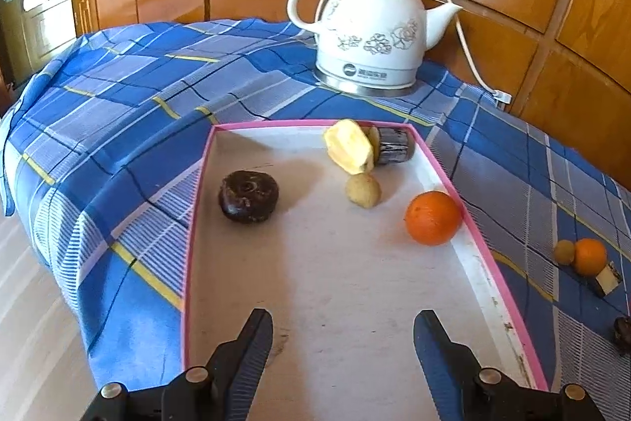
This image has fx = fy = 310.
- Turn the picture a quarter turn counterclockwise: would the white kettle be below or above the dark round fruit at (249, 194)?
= above
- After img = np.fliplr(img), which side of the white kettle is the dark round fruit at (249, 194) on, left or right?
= right
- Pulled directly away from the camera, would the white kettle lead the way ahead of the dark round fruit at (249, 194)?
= yes
